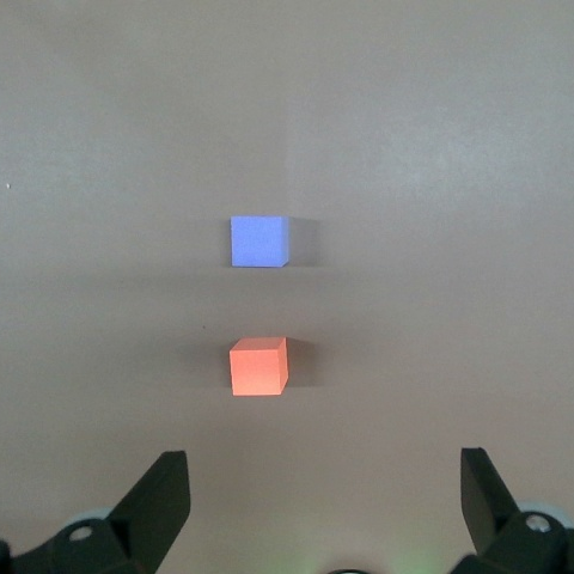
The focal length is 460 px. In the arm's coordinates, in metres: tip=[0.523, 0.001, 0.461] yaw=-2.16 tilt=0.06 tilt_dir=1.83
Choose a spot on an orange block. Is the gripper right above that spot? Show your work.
Orange block: pixel (258, 358)
Spot straight below the gripper: (358, 276)
Offset right in the image: about -0.126 m
Offset up in the image: about -0.094 m
Image right, in the arm's axes = (cos(yaw), sin(yaw)) = (cos(-2.16), sin(-2.16)) = (-0.556, -0.831)
Image up, in the arm's axes = (-sin(yaw), cos(yaw)) = (0.831, -0.556)
Move = offset right * image right + offset up * image up = -0.126 * (-0.556, -0.831) + (-0.094) * (0.831, -0.556) = (-0.008, 0.157) m
Goal = tip + move = (0.523, 0.001) + (-0.008, 0.157) = (0.515, 0.158) m
Length of the move = sqrt((-0.008)^2 + 0.157^2) = 0.157 m
Lined up (within 0.02 m)? 0.157 >= 0.02, so no
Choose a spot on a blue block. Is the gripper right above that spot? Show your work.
Blue block: pixel (258, 236)
Spot straight below the gripper: (358, 276)
Offset right in the image: about -0.117 m
Offset up in the image: about 0.059 m
Image right, in the arm's axes = (cos(yaw), sin(yaw)) = (cos(-2.16), sin(-2.16)) = (-0.556, -0.831)
Image up, in the arm's axes = (-sin(yaw), cos(yaw)) = (0.831, -0.556)
Move = offset right * image right + offset up * image up = -0.117 * (-0.556, -0.831) + 0.059 * (0.831, -0.556) = (0.114, 0.064) m
Goal = tip + move = (0.523, 0.001) + (0.114, 0.064) = (0.637, 0.065) m
Length of the move = sqrt(0.114^2 + 0.064^2) = 0.131 m
Lined up (within 0.02 m)? 0.131 >= 0.02, so no
